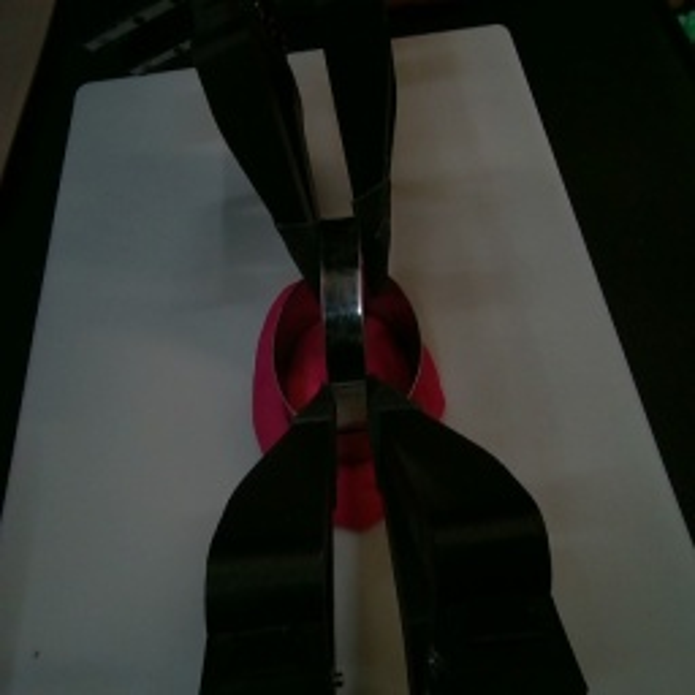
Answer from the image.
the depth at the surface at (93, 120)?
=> 200 millimetres.
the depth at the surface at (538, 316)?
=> 169 millimetres.
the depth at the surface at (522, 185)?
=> 187 millimetres.
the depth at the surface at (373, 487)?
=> 142 millimetres.
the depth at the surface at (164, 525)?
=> 146 millimetres.
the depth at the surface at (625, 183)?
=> 189 millimetres.
